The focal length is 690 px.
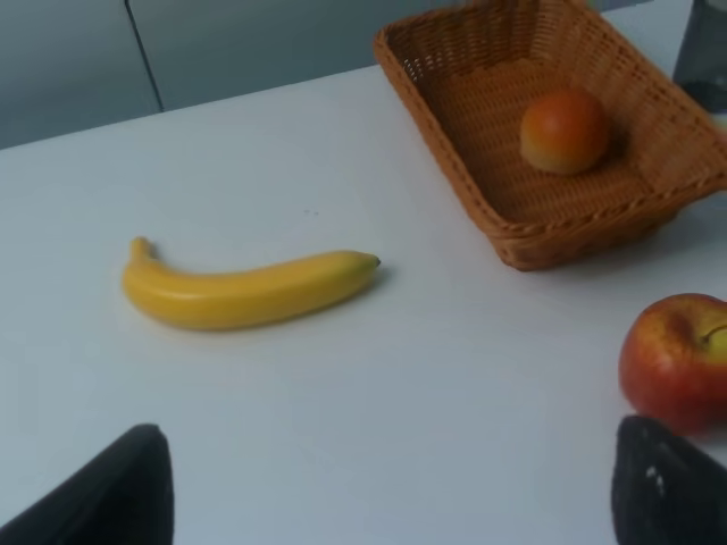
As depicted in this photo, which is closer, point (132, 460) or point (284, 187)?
point (132, 460)

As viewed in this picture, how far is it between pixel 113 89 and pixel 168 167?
167 mm

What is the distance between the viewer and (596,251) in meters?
0.51

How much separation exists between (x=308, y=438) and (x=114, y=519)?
334mm

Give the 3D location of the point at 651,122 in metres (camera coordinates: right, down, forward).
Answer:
(0.217, -0.119, 0.536)

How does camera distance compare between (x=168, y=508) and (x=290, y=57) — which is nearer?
(x=168, y=508)

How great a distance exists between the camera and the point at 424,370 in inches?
18.01

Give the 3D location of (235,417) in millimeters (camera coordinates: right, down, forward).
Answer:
(-86, 90, 441)

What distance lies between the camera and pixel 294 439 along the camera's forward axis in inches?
16.87

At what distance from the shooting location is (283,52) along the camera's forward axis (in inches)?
28.77

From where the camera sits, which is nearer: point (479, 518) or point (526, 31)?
point (479, 518)

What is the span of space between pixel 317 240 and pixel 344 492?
20.4cm

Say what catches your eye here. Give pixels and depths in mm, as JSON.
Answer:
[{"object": "apple", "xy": [677, 360], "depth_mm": 380}, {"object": "banana", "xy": [244, 291], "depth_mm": 467}, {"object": "basket", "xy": [567, 244], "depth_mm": 464}]

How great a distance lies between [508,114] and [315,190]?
0.18 m

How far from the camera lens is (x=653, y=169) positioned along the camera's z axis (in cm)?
53.4

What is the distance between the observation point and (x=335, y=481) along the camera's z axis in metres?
0.41

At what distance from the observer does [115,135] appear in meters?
0.63

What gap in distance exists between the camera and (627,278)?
502mm
